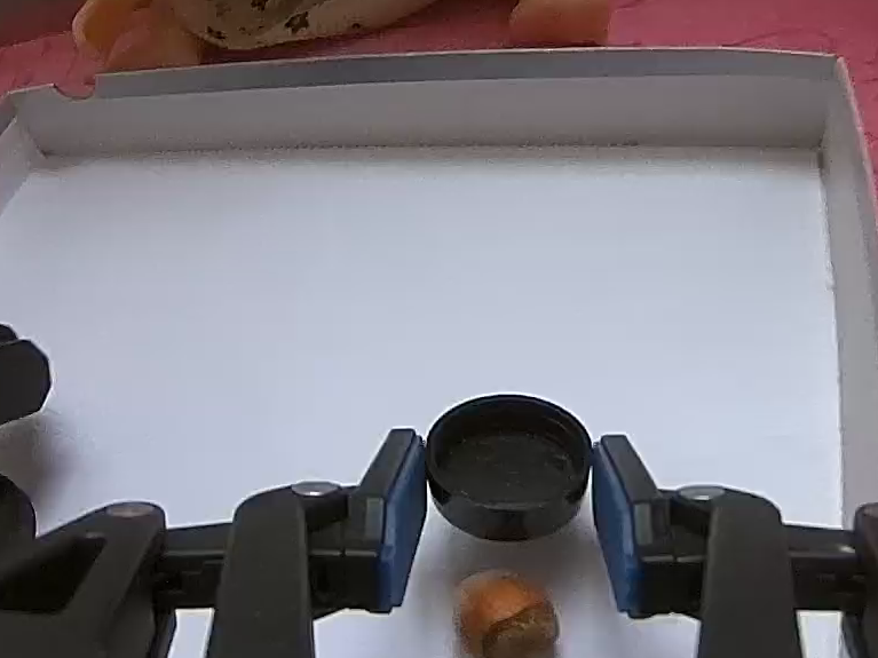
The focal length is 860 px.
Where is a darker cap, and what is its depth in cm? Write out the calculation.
Location: (509, 468)
Edges: (509, 395), (509, 540)
Apparent size = 540 - 395 = 145 px
True size ≈ 2.8 cm
Depth = focal length * true size / apparent size = 860 * 2.8 / 145 = 16.6 cm
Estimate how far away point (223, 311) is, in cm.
24.1
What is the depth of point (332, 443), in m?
0.206
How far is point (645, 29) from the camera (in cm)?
30.0
